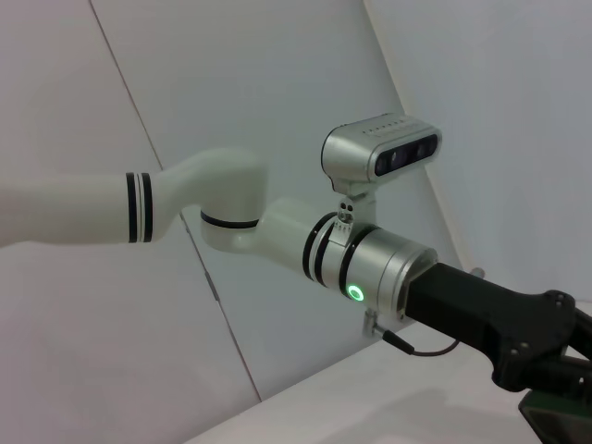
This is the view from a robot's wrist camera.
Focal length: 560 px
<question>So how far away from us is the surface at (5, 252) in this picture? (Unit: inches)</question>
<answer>about 29.4 inches</answer>
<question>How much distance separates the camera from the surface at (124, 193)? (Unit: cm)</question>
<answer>about 46.0 centimeters</answer>
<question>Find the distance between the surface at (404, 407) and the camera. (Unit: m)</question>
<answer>about 0.679 meters</answer>
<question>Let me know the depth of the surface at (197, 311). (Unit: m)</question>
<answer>about 0.831 meters</answer>
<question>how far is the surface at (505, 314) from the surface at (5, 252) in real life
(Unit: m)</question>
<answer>about 0.641 meters</answer>
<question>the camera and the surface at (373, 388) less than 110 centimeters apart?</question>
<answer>yes</answer>
